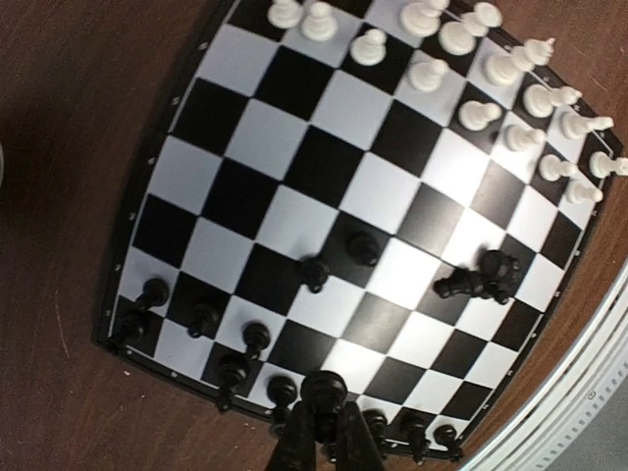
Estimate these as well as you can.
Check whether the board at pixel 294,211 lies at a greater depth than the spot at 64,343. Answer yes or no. No
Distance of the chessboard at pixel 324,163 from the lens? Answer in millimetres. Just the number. 158
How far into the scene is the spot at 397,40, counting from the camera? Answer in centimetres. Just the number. 14.5
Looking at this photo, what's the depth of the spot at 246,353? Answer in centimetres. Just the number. 15.5
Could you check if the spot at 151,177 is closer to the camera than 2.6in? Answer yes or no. No
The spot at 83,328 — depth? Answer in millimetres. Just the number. 187
